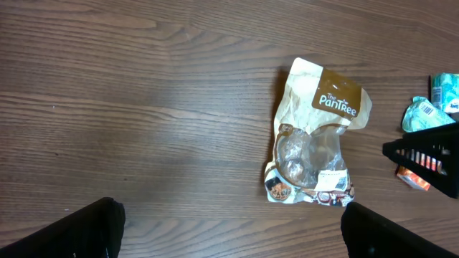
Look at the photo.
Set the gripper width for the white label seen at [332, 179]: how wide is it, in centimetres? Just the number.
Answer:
3.0
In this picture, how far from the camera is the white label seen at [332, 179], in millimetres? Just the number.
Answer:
346
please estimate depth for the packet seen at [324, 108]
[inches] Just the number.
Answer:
12.9
